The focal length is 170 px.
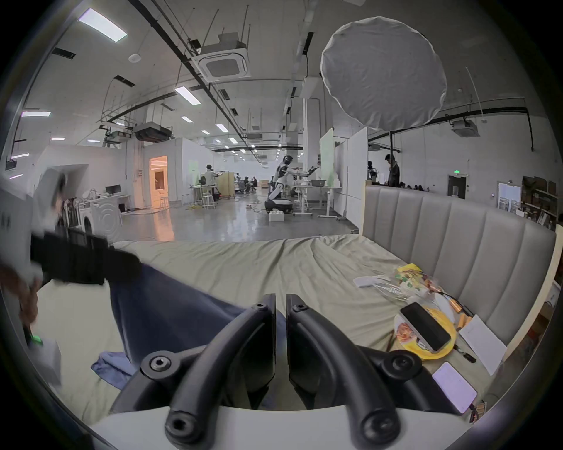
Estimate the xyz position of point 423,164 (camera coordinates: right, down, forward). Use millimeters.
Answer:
(6844, -2915, 5743)

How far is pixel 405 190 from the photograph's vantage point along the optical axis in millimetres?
672

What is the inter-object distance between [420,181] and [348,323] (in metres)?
9.35

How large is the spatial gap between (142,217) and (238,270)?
567.1 centimetres

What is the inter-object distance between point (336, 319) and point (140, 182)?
27.261 feet

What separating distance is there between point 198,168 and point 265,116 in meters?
3.98

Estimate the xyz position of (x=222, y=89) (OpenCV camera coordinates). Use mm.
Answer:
(-2357, -5392, 4889)

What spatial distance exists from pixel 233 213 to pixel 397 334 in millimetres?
4545

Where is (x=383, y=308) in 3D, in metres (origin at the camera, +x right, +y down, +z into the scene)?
(0.320, 0.262, 0.417)

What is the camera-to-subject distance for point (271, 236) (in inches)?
104.35

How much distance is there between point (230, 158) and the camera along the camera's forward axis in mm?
6823

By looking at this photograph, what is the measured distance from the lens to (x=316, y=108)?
5.13 meters

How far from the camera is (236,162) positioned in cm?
688.4

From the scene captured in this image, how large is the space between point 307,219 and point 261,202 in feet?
8.28

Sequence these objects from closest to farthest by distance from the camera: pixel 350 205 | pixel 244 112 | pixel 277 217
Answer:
pixel 350 205, pixel 277 217, pixel 244 112

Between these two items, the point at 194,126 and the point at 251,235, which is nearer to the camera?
the point at 251,235

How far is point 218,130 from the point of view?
261.22 inches

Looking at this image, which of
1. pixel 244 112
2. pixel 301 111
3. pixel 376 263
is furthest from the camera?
pixel 244 112

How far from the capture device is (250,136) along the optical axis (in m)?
6.83

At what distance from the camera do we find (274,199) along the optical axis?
4.17m

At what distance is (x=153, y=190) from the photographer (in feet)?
19.04

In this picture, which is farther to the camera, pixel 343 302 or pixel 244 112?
pixel 244 112

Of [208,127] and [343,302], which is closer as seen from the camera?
[343,302]
